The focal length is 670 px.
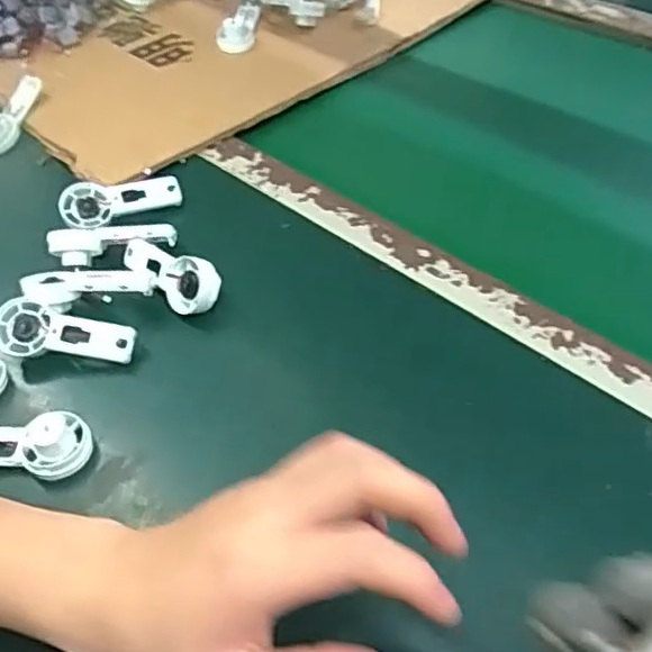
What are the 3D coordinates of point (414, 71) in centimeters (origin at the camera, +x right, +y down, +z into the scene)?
(9.9, -28.5, 75.1)

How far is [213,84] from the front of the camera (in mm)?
757

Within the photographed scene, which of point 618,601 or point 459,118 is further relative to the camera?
point 459,118

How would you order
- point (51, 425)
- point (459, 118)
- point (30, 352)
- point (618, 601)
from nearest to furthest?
point (618, 601) < point (51, 425) < point (30, 352) < point (459, 118)

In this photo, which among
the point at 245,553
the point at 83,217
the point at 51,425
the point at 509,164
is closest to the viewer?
the point at 245,553

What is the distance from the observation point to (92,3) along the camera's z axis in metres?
0.84

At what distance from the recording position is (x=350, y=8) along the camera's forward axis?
0.81m

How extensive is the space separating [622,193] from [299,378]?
0.31 meters

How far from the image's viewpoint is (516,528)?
386 millimetres

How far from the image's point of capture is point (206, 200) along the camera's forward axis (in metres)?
0.58

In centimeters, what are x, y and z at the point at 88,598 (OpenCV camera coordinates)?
(-9.4, 10.8, 26.7)

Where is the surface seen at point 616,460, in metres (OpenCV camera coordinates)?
(0.167, 0.077, 0.387)

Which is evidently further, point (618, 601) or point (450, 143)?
point (450, 143)

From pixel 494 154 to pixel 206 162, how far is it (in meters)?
0.27

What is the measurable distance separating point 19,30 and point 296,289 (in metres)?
0.52

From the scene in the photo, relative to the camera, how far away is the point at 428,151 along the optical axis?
64.7cm

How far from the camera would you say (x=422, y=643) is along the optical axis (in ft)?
1.06

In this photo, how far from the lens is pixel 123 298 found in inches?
18.76

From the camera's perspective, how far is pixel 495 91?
0.69 m

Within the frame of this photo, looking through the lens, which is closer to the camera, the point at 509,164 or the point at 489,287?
the point at 489,287

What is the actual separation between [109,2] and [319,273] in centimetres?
56.8

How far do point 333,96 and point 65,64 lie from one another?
0.32 metres

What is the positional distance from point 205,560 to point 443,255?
32.1cm
